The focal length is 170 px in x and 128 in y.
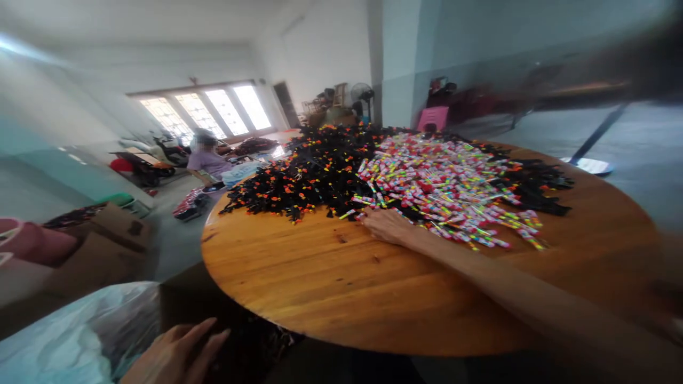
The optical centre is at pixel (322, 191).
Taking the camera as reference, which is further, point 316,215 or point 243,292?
point 316,215

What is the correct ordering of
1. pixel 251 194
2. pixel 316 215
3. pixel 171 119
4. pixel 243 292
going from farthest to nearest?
1. pixel 171 119
2. pixel 251 194
3. pixel 316 215
4. pixel 243 292

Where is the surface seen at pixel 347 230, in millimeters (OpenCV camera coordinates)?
(64, 133, 429)

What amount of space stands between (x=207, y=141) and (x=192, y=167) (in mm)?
480

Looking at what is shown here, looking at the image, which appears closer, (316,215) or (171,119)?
(316,215)

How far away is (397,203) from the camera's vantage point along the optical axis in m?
0.444

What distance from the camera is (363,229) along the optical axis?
42.5 cm

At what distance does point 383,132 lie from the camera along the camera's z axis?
0.589m

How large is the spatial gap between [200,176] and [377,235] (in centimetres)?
259.5

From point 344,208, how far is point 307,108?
23.333ft

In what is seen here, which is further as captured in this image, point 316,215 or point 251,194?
point 251,194

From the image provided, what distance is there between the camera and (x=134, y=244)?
1612 millimetres

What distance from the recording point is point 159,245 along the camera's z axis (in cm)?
161.4

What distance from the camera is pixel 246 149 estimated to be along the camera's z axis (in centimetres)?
270.7

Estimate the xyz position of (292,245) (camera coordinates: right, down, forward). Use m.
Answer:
(-0.076, 0.180, 0.421)

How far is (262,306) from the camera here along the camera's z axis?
0.307m

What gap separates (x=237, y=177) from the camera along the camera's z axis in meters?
1.717

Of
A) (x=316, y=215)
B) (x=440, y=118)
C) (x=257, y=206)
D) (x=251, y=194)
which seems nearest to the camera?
(x=316, y=215)

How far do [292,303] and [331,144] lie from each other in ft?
1.698

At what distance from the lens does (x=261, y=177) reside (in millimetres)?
698

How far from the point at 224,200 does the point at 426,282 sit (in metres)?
0.769

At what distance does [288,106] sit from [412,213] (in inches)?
341.95

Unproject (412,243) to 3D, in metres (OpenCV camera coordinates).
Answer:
(0.160, 0.122, 0.296)
